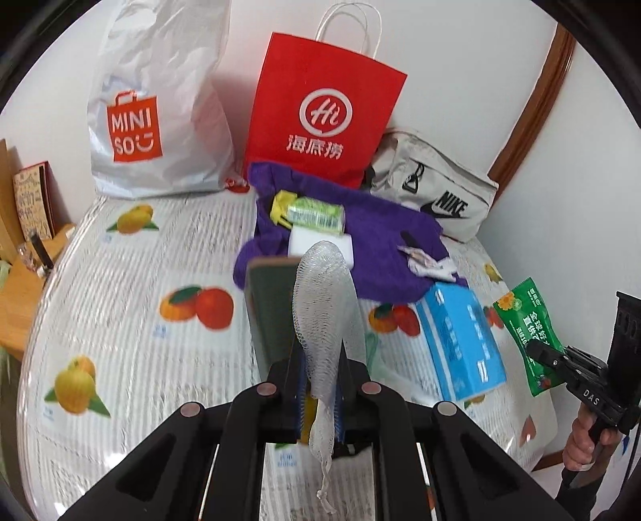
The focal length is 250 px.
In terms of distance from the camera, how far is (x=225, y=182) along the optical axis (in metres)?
0.374

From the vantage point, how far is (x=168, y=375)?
0.188 m

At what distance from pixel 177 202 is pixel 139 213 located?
6.4cm

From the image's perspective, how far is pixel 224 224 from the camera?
1.079 feet

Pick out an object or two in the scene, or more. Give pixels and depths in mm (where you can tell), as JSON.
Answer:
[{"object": "white mesh pouch", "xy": [325, 304]}, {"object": "tabletop", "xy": [120, 280], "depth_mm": 223}]

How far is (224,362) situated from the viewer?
0.709 ft

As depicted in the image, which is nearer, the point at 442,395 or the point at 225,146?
the point at 442,395

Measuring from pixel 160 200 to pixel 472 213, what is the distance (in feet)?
2.085

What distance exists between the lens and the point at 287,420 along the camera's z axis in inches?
2.52

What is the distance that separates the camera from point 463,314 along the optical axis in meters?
0.276

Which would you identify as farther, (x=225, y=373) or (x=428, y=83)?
(x=428, y=83)

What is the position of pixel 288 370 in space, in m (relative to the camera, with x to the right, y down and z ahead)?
(-0.010, 0.034, 0.085)

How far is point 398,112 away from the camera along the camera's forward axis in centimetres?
44.4

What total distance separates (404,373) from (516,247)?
24.79 inches

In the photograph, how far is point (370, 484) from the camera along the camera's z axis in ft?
0.567

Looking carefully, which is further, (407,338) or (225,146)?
(225,146)

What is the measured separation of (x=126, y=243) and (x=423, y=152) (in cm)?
52.6

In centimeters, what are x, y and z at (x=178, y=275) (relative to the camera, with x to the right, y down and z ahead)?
(-16.1, -0.3, 25.6)
